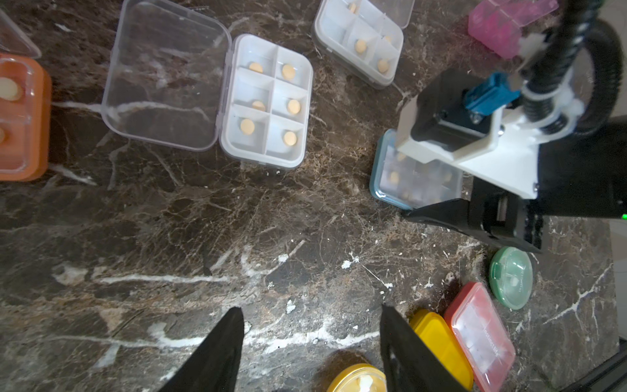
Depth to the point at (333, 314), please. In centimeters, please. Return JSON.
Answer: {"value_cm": 20.5}
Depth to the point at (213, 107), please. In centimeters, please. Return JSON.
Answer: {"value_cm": 17.6}
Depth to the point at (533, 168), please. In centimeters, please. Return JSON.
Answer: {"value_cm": 14.0}
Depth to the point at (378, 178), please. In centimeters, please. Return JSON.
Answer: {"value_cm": 21.7}
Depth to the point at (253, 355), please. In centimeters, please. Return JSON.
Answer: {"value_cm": 17.7}
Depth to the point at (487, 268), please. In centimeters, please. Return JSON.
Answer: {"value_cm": 29.1}
